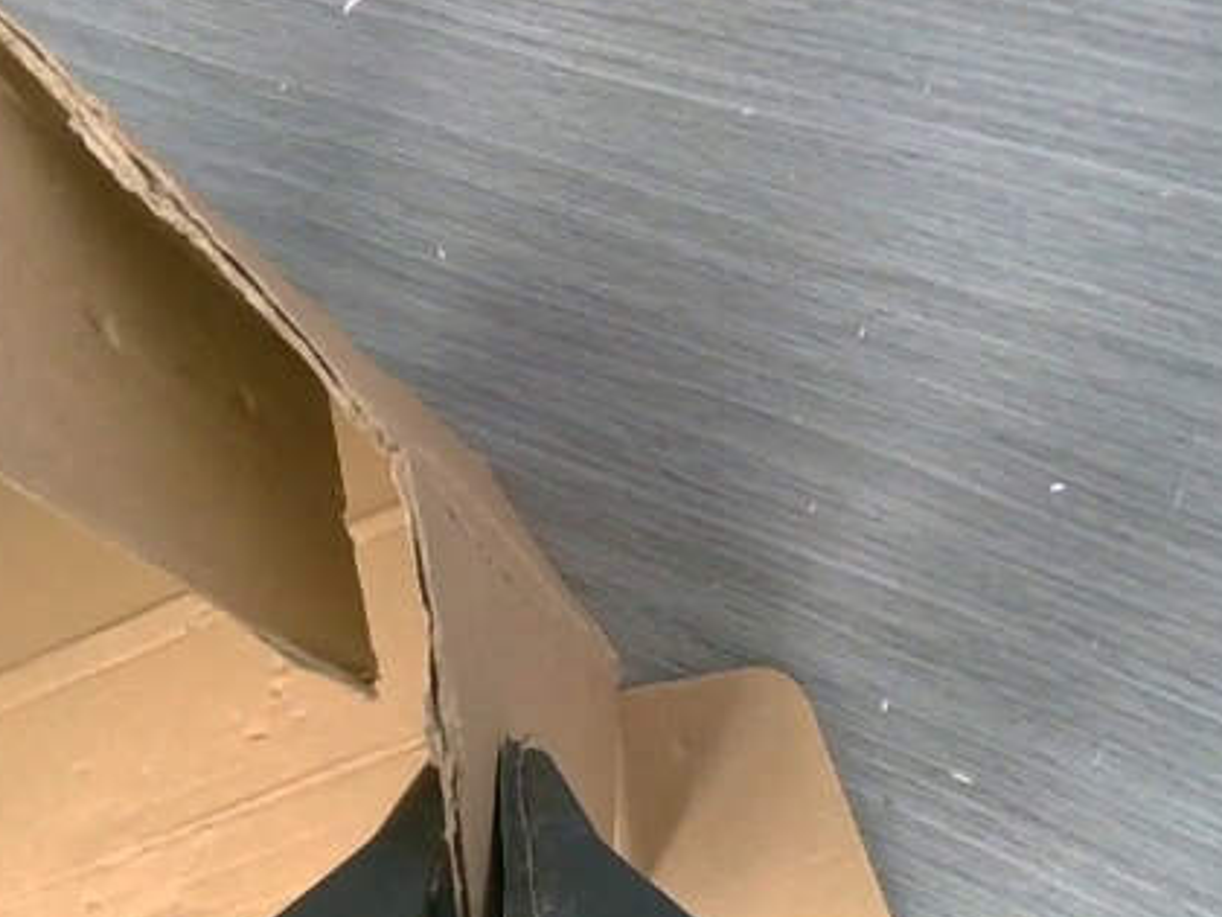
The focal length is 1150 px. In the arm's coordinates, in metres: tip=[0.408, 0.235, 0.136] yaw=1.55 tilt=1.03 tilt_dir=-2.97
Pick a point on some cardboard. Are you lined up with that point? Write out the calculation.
Cardboard: at (53, 729)
Spot straight below the gripper: (645, 764)
Error right in the picture: about -0.158 m
Error up in the picture: about 0.010 m
Picture right, in the arm's axes = (cos(yaw), sin(yaw)) = (cos(1.55), sin(1.55)) = (0.021, 1.000)
Picture up, in the arm's axes = (-sin(yaw), cos(yaw)) = (-1.000, 0.021)
Move = error right * picture right + error up * picture up = -0.158 * (0.021, 1.000) + 0.010 * (-1.000, 0.021) = (-0.013, -0.158) m
Goal = tip + move = (0.408, 0.235) + (-0.013, -0.158) = (0.395, 0.077) m
Length of the move = sqrt((-0.013)^2 + (-0.158)^2) = 0.159 m
Lined up (within 0.02 m)? 0.159 >= 0.02, so no
